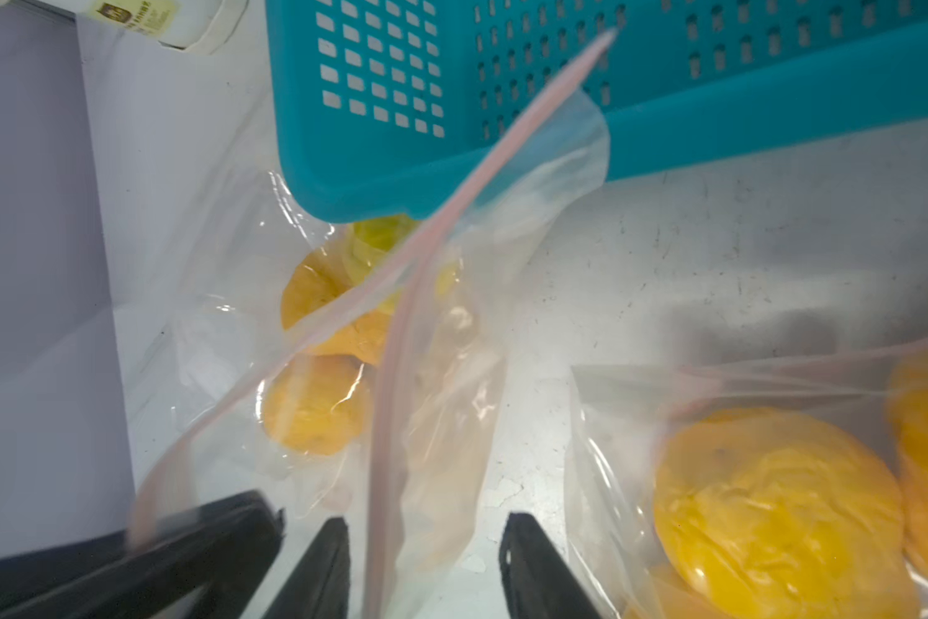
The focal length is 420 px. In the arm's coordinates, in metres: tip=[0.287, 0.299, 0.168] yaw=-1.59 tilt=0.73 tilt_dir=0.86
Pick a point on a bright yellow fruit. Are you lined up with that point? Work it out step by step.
Bright yellow fruit: at (775, 496)
Going straight down, the gripper lands at: (592, 400)
Error right in the image: about 0.069 m
Error up in the image: about -0.007 m
Image right, in the arm's axes = (cos(yaw), sin(yaw)) = (cos(-1.59), sin(-1.59)) = (-0.019, -1.000)
Image up, in the arm's axes = (-sin(yaw), cos(yaw)) = (1.000, -0.019)
Move = error right * image right + error up * image up = 0.069 * (-0.019, -1.000) + (-0.007) * (1.000, -0.019) = (-0.008, -0.069) m
New position = tip + move = (0.287, 0.299) + (-0.008, -0.069) = (0.279, 0.230) m
Distance to move = sqrt((-0.008)^2 + (-0.069)^2) = 0.069 m
Lined up (within 0.02 m)? 0.069 >= 0.02, so no
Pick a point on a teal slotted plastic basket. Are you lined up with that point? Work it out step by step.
Teal slotted plastic basket: at (783, 40)
Going straight down, the gripper lands at: (592, 400)
Error right in the image: about 0.073 m
Error up in the image: about 0.146 m
Image right, in the arm's axes = (cos(yaw), sin(yaw)) = (cos(-1.59), sin(-1.59)) = (-0.019, -1.000)
Image up, in the arm's axes = (-sin(yaw), cos(yaw)) = (1.000, -0.019)
Move = error right * image right + error up * image up = 0.073 * (-0.019, -1.000) + 0.146 * (1.000, -0.019) = (0.145, -0.076) m
New position = tip + move = (0.287, 0.299) + (0.145, -0.076) = (0.432, 0.223) m
Distance to move = sqrt(0.145^2 + (-0.076)^2) = 0.164 m
Lined up (within 0.02 m)? 0.164 >= 0.02, so no
